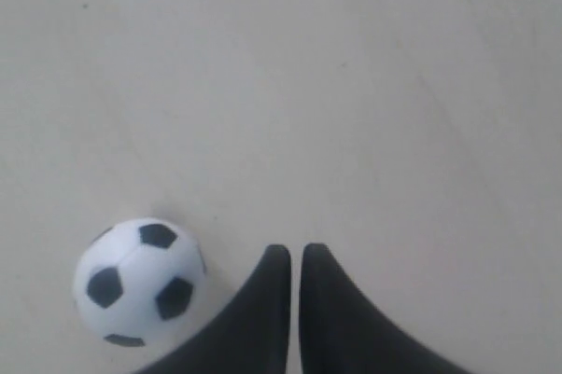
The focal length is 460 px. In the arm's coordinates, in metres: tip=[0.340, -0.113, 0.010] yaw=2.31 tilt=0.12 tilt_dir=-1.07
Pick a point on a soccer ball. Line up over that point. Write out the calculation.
Soccer ball: pixel (140, 275)
Where the gripper would land: (311, 253)
Gap right in the image ≈ -0.041 m
Gap up in the image ≈ 0.007 m, after correcting for the viewing angle (in raw pixels, the point is below the landing spot)
Image right, in the arm's axes = (cos(yaw), sin(yaw)) = (cos(2.31), sin(2.31)) = (-0.674, 0.739)
Image up, in the arm's axes = (-sin(yaw), cos(yaw)) = (-0.739, -0.674)
Move = gap right × image right + gap up × image up = -0.041 × (-0.674, 0.739) + 0.007 × (-0.739, -0.674) = (0.022, -0.035) m
Target = tip + move = (0.340, -0.113) + (0.022, -0.035) = (0.362, -0.148) m
Length of the move = √(0.022² + (-0.035)²) = 0.041 m
Lined up before moving (within 0.02 m)? 0.041 ≥ 0.02, so no
